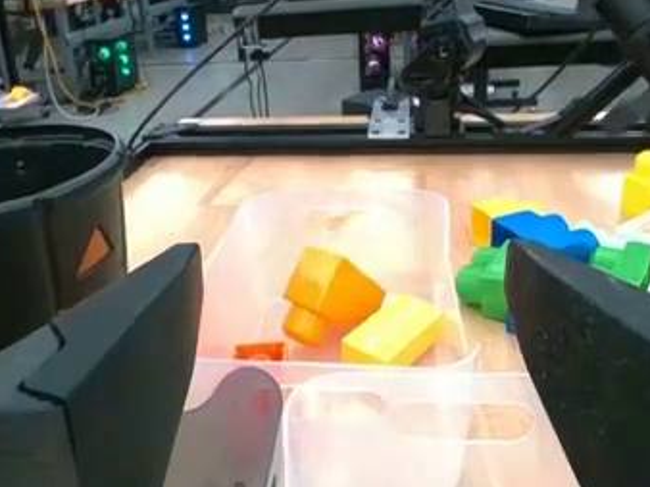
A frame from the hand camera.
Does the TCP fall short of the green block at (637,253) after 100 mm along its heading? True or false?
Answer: True
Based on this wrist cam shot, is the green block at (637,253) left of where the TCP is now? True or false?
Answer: False
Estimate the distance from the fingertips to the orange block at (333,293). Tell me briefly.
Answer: About 294 mm straight-line.
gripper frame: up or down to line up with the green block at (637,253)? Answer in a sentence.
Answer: It's down in the gripper's frame.
